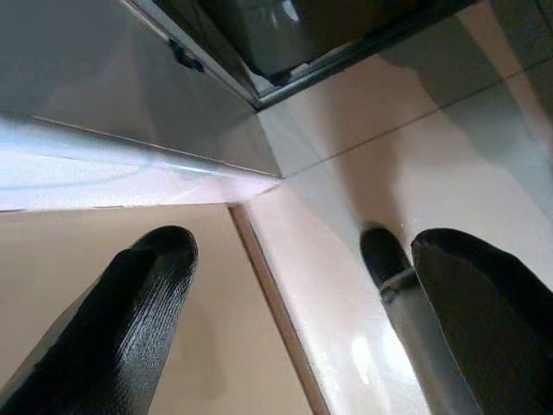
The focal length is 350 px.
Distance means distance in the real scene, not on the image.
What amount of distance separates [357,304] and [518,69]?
47.0 centimetres

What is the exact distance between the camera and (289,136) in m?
0.646

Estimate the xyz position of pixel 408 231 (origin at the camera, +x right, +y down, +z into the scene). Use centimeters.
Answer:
(22.5, 4.0, 61.1)

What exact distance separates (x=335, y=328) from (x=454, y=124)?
16.37 inches

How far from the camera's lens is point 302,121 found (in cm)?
63.8

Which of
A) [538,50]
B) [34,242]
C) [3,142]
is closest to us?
[3,142]

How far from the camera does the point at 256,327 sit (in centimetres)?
57.9

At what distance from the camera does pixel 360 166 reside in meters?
0.621

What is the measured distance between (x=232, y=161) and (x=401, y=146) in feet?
1.097

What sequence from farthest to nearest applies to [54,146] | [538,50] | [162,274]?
[538,50] > [54,146] > [162,274]

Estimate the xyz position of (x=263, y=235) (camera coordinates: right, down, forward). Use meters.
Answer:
(-0.031, 0.052, 0.673)

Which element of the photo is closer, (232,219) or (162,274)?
(162,274)

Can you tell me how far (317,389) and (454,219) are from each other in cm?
41.0

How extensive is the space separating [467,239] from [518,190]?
0.593 m

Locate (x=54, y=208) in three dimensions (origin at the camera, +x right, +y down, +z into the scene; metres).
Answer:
(-0.160, 0.000, 0.250)

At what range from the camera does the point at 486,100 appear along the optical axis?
566 mm

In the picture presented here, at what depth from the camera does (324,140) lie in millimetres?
631

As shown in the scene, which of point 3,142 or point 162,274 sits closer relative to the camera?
point 162,274

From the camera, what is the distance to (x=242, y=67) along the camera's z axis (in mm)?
591

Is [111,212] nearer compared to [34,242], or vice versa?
[34,242]

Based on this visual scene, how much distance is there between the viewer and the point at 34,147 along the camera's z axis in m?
0.149

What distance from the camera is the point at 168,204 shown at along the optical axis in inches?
16.26

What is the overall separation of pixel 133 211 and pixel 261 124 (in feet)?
1.186
